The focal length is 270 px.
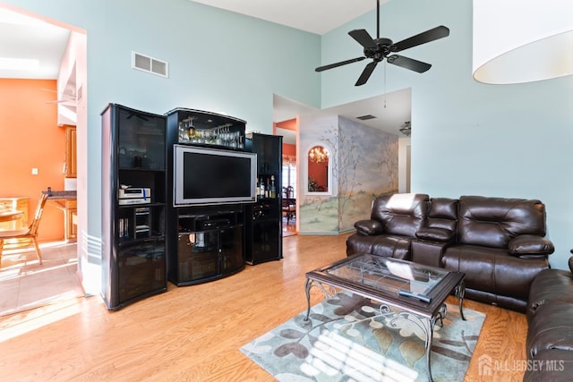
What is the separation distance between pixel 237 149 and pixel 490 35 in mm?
3292

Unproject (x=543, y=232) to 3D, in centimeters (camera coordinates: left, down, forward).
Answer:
(-273, 44, 285)

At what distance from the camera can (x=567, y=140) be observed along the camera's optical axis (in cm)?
323

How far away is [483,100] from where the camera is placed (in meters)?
3.84

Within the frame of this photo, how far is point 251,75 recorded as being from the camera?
4.33 meters

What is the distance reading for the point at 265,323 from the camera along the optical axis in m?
2.30

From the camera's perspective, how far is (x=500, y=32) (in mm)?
600

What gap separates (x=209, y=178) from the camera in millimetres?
3318

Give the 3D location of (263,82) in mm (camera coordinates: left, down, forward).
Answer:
(385, -1829, 4531)

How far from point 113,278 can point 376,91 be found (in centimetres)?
482

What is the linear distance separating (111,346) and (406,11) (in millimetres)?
5897

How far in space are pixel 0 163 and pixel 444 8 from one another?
7.97 meters

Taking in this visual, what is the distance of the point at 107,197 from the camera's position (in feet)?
8.86

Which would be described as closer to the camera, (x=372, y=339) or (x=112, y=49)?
(x=372, y=339)

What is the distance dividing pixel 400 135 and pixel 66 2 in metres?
8.52

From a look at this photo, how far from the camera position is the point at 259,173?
417cm

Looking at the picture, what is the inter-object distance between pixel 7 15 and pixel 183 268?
3711mm

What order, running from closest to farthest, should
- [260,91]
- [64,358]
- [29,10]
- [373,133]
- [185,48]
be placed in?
[64,358] < [29,10] < [185,48] < [260,91] < [373,133]

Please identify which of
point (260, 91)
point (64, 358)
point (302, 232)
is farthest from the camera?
point (302, 232)

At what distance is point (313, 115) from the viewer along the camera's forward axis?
20.6 feet

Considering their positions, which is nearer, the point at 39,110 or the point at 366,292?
the point at 366,292

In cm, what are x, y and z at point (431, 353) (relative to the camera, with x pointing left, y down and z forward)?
(-103, 115, 189)

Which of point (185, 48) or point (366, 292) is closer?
point (366, 292)
